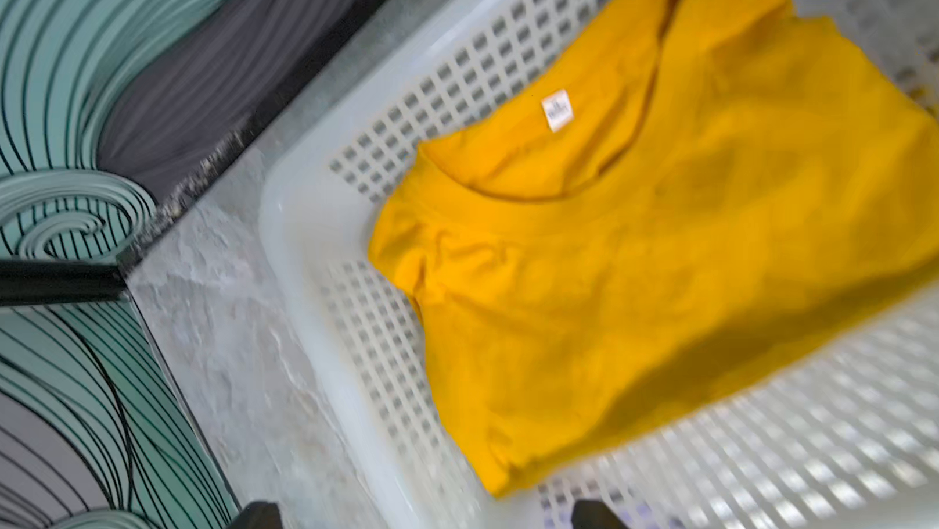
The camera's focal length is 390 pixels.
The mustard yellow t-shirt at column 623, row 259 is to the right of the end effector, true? Yes
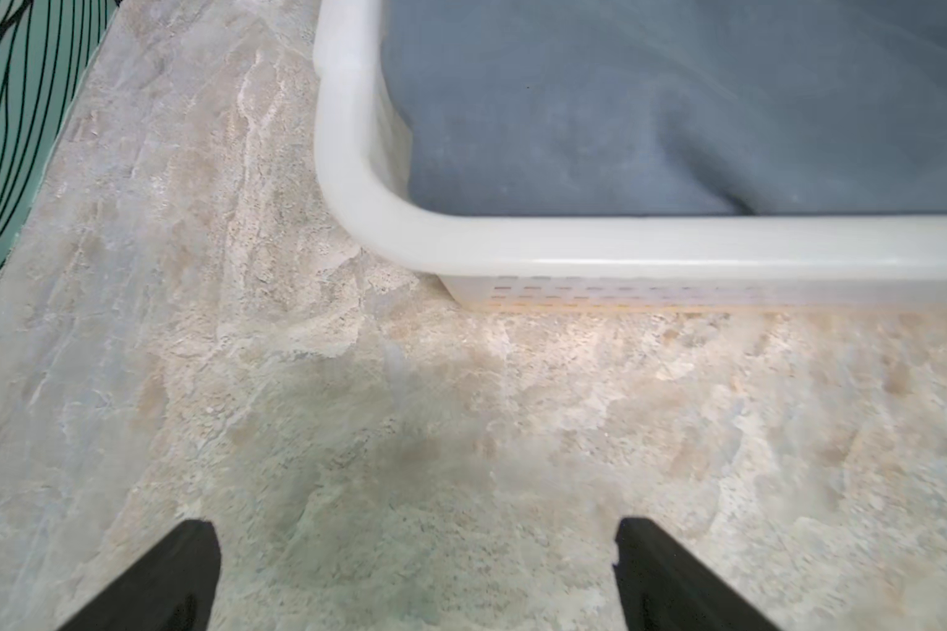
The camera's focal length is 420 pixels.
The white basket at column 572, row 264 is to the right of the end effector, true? Yes
